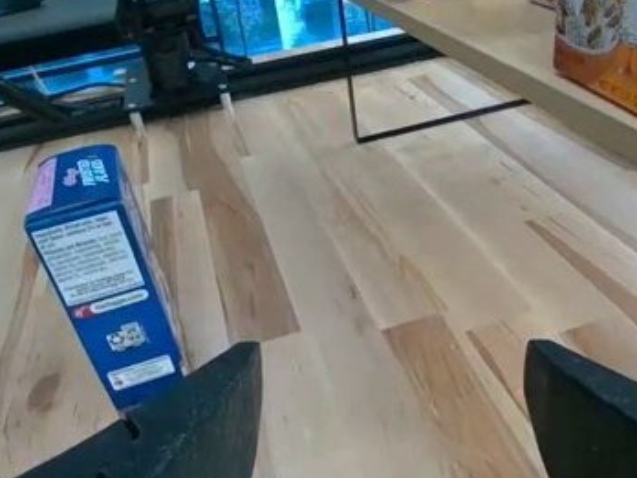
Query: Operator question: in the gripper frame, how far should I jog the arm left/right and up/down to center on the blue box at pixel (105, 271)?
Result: left 4.8 inches, down 1.8 inches
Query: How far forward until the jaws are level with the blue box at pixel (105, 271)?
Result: roughly 6.4 inches
